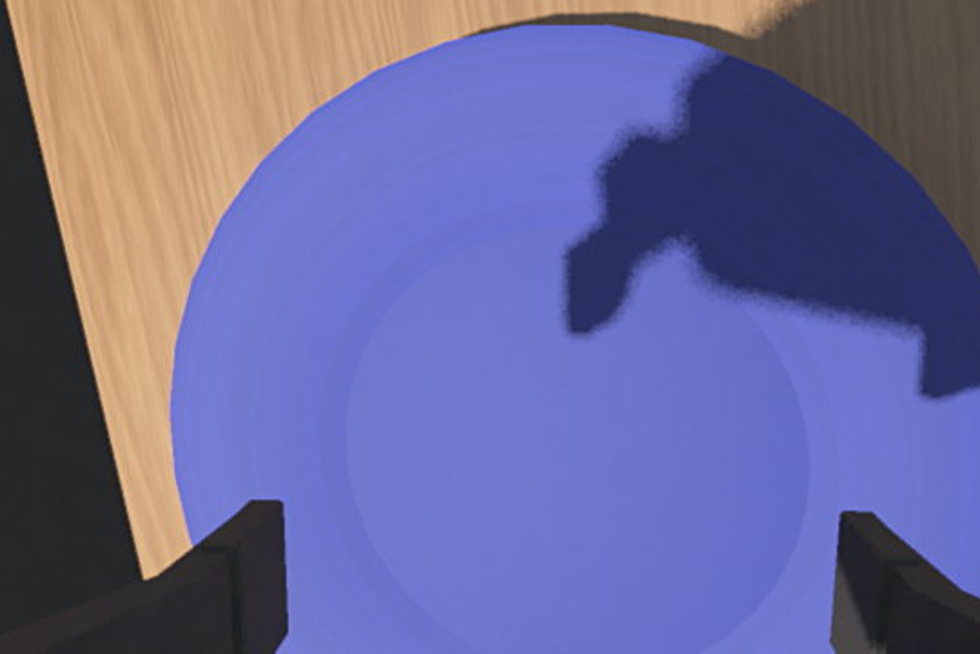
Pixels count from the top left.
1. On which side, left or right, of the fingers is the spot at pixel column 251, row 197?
Left
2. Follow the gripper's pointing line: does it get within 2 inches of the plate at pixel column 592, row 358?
Yep
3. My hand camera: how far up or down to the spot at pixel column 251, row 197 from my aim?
Up by 2.6 inches
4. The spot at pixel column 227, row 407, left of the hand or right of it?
Left
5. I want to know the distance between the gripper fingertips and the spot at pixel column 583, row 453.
4.1 inches
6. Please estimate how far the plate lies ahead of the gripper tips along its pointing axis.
4.0 inches
